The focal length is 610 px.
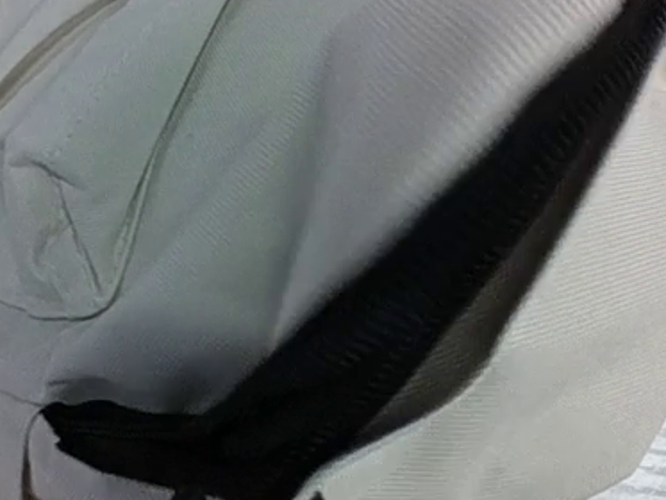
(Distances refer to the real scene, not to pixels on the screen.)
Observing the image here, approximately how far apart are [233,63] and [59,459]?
133 mm

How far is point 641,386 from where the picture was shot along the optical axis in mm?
148

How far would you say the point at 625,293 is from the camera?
0.449 feet

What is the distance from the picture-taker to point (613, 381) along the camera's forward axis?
0.471ft

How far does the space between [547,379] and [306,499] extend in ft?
0.234

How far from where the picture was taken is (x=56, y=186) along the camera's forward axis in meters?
0.179

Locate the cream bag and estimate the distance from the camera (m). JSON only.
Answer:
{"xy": [234, 100], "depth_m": 0.176}

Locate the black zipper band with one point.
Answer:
(411, 316)

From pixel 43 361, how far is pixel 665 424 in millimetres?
195

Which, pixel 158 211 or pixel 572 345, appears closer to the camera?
pixel 572 345

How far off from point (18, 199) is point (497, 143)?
0.519 feet

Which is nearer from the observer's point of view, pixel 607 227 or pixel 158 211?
pixel 607 227

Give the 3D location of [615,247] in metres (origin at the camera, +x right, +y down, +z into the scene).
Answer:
(0.067, 0.000, 0.133)

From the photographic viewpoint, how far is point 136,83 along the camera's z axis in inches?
7.11

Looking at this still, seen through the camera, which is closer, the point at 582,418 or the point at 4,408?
the point at 582,418

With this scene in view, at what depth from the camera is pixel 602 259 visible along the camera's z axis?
131 millimetres

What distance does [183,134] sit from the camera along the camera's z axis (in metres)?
0.178

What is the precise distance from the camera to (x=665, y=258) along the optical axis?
0.473 ft

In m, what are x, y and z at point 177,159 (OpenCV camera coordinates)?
(-0.046, -0.027, 0.177)
